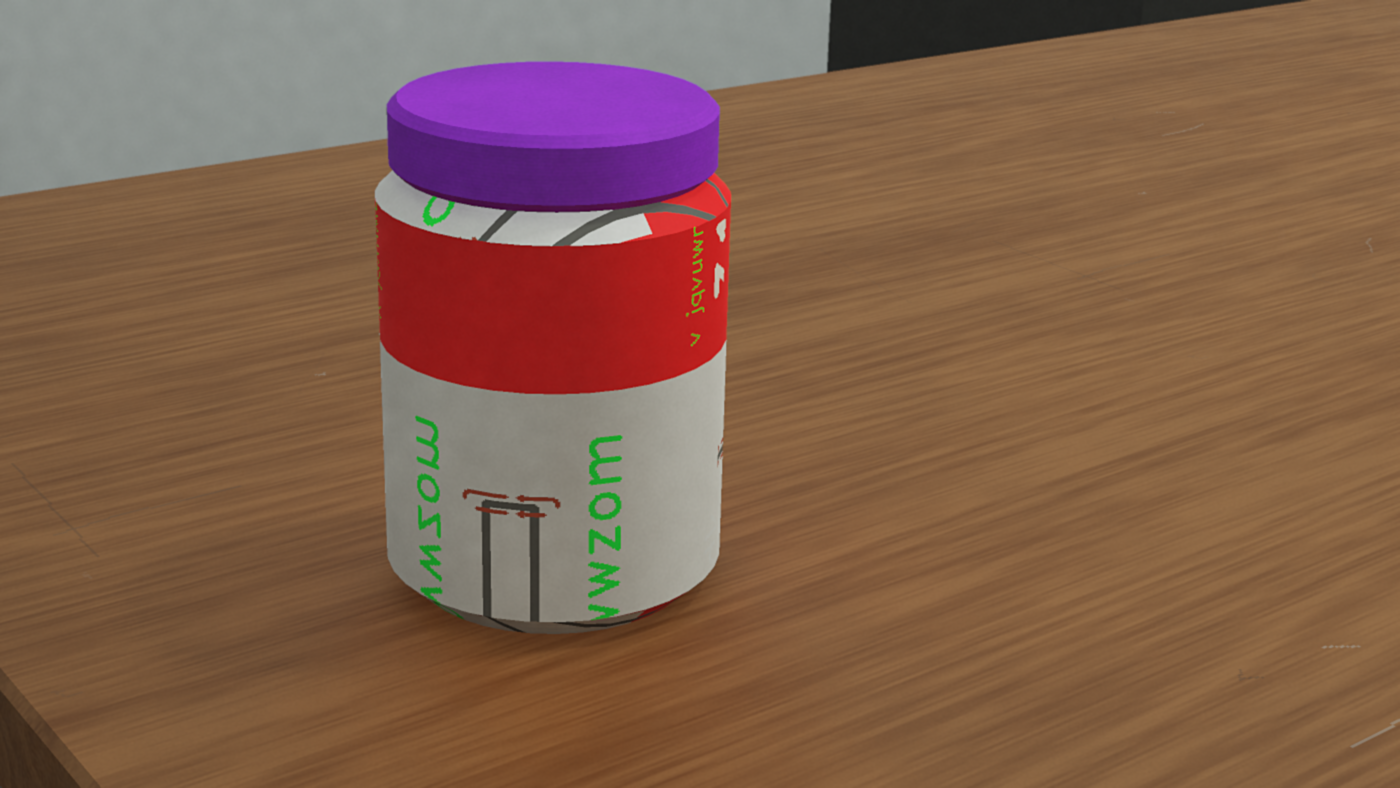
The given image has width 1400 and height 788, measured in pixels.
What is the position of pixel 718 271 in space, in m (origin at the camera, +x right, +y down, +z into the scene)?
(0.004, -0.025, 0.403)

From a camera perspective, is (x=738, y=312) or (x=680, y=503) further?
(x=738, y=312)

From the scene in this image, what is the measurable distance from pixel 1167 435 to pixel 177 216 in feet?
1.127

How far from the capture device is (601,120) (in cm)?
38.5

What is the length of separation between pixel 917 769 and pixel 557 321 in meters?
0.108

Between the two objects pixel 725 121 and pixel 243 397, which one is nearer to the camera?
pixel 243 397

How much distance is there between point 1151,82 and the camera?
906 mm

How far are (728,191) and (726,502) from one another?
0.305 feet

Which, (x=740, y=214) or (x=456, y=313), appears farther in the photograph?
(x=740, y=214)

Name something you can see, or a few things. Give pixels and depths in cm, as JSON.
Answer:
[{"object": "jar", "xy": [552, 341], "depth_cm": 38.3}]

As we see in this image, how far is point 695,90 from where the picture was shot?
16.14 inches

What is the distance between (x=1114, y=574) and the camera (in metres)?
0.446

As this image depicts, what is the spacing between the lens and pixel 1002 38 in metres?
2.148

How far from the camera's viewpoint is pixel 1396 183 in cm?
75.7

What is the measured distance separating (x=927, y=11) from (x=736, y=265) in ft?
5.420

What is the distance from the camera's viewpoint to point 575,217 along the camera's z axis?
1.244ft

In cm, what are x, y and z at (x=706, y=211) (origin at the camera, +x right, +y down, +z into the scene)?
(0.1, -3.6, 39.5)

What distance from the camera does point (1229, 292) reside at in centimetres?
63.2
